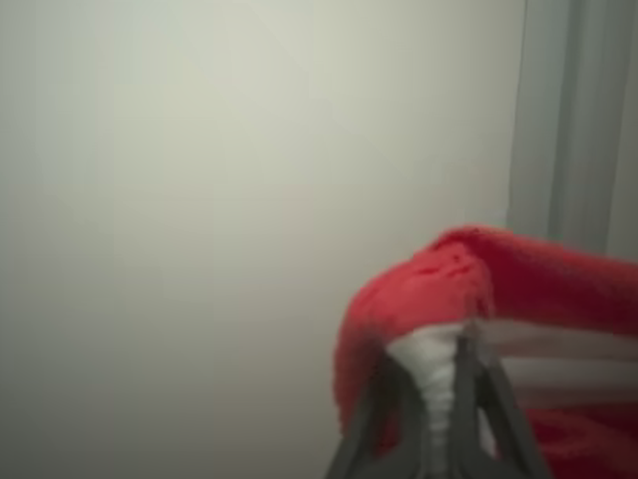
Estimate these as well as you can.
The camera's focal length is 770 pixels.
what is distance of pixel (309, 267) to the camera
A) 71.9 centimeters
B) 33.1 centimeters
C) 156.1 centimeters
B
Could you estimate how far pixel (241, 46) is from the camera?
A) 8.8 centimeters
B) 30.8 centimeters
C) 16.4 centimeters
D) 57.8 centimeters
B
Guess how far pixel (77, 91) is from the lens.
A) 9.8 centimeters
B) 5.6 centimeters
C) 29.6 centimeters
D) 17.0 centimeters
C
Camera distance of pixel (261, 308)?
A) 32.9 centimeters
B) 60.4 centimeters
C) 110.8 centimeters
A
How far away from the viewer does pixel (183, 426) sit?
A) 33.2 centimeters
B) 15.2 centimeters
A
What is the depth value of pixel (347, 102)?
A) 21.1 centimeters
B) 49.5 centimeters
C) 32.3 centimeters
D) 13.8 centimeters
C
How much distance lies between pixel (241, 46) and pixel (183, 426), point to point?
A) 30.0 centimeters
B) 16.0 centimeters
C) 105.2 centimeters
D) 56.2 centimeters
B
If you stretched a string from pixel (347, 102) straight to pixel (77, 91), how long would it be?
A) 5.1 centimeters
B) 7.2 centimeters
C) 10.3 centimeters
C
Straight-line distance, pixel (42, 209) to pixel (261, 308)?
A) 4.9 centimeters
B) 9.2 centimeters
B
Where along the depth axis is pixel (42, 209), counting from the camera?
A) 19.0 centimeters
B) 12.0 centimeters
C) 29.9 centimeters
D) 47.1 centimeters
C
